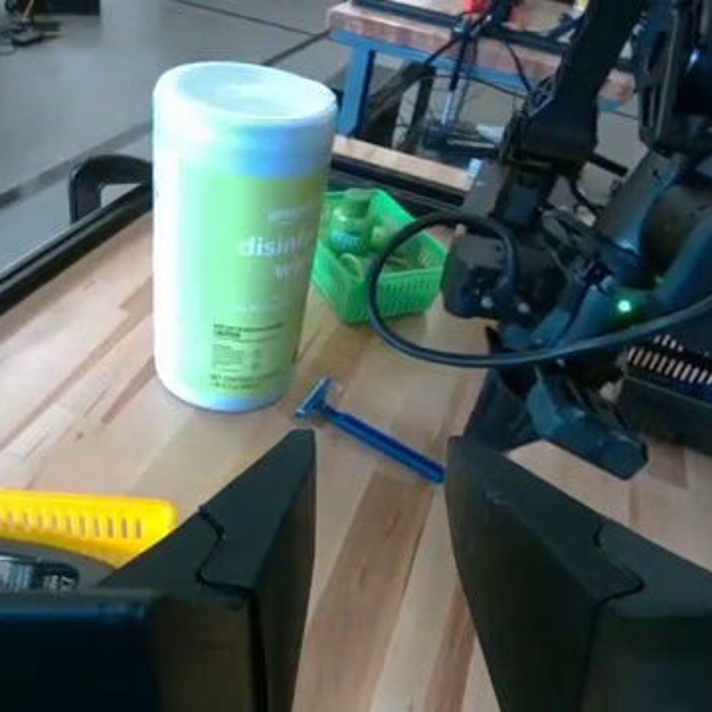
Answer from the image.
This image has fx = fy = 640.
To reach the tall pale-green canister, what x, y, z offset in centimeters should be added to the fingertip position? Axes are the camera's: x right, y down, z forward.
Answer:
(-5.2, -14.9, 22.7)
